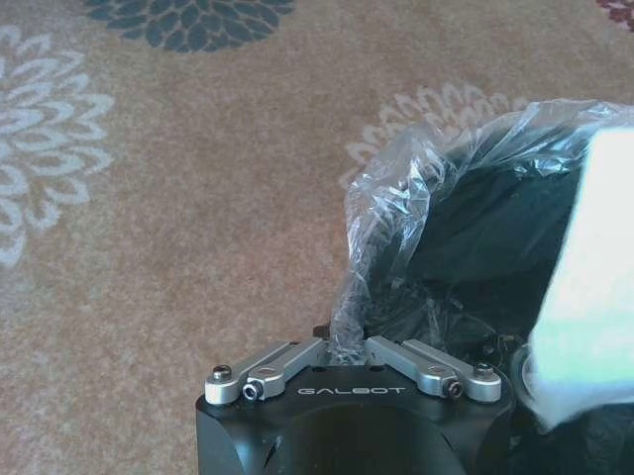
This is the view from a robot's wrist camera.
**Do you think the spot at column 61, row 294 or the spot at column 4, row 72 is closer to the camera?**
The spot at column 61, row 294

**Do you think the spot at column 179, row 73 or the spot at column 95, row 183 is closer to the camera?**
The spot at column 95, row 183

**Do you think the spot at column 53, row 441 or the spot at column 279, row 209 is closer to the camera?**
The spot at column 53, row 441

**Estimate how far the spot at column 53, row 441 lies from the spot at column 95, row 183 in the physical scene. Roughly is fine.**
Approx. 29 centimeters

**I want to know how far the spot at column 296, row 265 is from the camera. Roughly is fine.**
Approx. 48 centimeters

